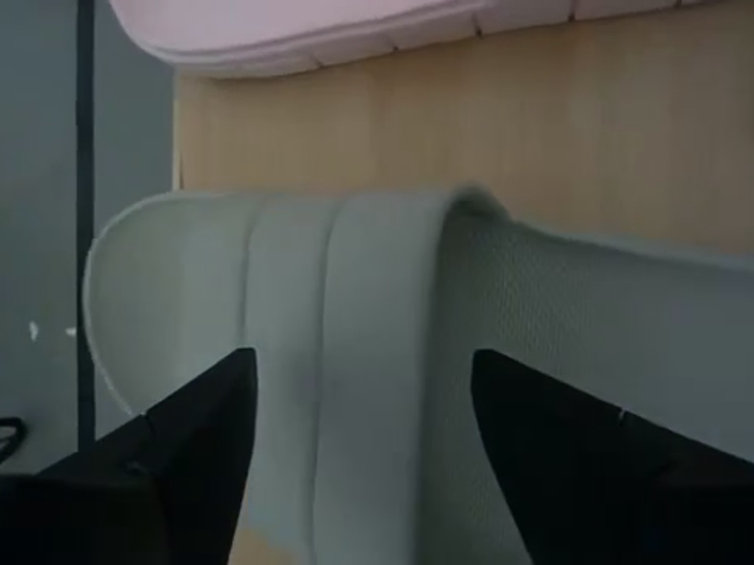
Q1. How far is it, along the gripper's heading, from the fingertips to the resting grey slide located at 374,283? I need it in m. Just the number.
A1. 0.005

